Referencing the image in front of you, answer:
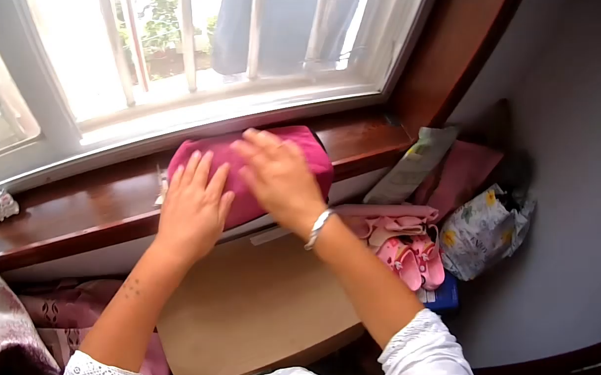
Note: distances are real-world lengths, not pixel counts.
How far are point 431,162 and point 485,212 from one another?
0.592ft

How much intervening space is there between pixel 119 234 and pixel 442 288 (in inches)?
29.47

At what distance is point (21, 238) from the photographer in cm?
36.2

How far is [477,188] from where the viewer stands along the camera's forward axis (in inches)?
27.50

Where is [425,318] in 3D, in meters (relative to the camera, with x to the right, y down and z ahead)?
(0.160, 0.159, 0.330)

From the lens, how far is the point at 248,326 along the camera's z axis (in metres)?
0.51

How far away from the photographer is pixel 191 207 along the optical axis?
0.37 metres

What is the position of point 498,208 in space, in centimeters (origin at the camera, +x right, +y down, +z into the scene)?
(45.5, 4.8, 58.3)

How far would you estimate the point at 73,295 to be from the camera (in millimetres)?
453

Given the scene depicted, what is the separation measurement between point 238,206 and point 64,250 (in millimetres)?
311

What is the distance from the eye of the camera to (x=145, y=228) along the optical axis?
0.41 meters

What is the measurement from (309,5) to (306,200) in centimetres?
44.5

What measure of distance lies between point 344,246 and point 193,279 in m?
0.33

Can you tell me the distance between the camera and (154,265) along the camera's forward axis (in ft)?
1.02

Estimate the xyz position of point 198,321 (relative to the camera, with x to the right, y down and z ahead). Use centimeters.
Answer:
(-17.9, 24.8, 49.9)

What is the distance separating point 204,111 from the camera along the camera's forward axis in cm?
49.7

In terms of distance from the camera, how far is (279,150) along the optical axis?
43.6 centimetres
